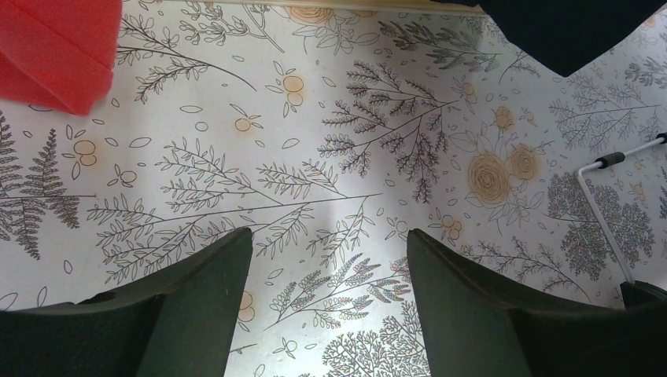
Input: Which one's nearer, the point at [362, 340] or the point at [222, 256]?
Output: point at [222, 256]
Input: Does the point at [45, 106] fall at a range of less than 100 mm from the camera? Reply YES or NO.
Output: NO
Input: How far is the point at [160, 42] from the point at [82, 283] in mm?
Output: 132
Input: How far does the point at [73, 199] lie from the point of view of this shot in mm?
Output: 160
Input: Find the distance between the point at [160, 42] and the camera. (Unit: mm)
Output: 187
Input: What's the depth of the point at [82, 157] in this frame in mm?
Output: 164
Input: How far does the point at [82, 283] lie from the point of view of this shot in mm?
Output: 155
